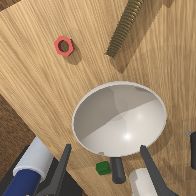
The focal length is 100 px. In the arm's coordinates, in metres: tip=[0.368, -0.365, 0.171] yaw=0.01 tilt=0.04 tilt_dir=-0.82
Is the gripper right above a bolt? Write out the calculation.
Bolt: pixel (124, 26)
Where the gripper would land: (102, 107)
Offset right in the image: about 0.023 m
Offset up in the image: about 0.138 m
Image right, in the arm's axes = (cos(yaw), sin(yaw)) = (cos(0.01), sin(0.01)) = (1.000, 0.010)
Image up, in the arm's axes = (-sin(yaw), cos(yaw)) = (-0.010, 1.000)
Move = offset right * image right + offset up * image up = 0.023 * (1.000, 0.010) + 0.138 * (-0.010, 1.000) = (0.022, 0.138) m
Goal = tip + move = (0.368, -0.365) + (0.022, 0.138) = (0.390, -0.227) m
Length of the move = sqrt(0.022^2 + 0.138^2) = 0.140 m
Lined up (within 0.02 m)? 0.140 >= 0.02, so no
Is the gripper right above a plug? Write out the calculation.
Plug: pixel (103, 168)
Where the gripper would land: (102, 107)
Offset right in the image: about 0.009 m
Offset up in the image: about -0.182 m
Image right, in the arm's axes = (cos(yaw), sin(yaw)) = (cos(0.01), sin(0.01)) = (1.000, 0.010)
Image up, in the arm's axes = (-sin(yaw), cos(yaw)) = (-0.010, 1.000)
Move = offset right * image right + offset up * image up = 0.009 * (1.000, 0.010) + (-0.182) * (-0.010, 1.000) = (0.011, -0.182) m
Goal = tip + move = (0.368, -0.365) + (0.011, -0.182) = (0.379, -0.547) m
Length of the move = sqrt(0.011^2 + (-0.182)^2) = 0.182 m
Lined up (within 0.02 m)? 0.182 >= 0.02, so no
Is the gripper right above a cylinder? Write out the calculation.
Cylinder: pixel (117, 170)
Where the gripper would land: (102, 107)
Offset right in the image: about 0.036 m
Offset up in the image: about -0.124 m
Image right, in the arm's axes = (cos(yaw), sin(yaw)) = (cos(0.01), sin(0.01)) = (1.000, 0.010)
Image up, in the arm's axes = (-sin(yaw), cos(yaw)) = (-0.010, 1.000)
Move = offset right * image right + offset up * image up = 0.036 * (1.000, 0.010) + (-0.124) * (-0.010, 1.000) = (0.037, -0.124) m
Goal = tip + move = (0.368, -0.365) + (0.037, -0.124) = (0.405, -0.489) m
Length of the move = sqrt(0.037^2 + (-0.124)^2) = 0.129 m
Lined up (within 0.02 m)? 0.129 >= 0.02, so no
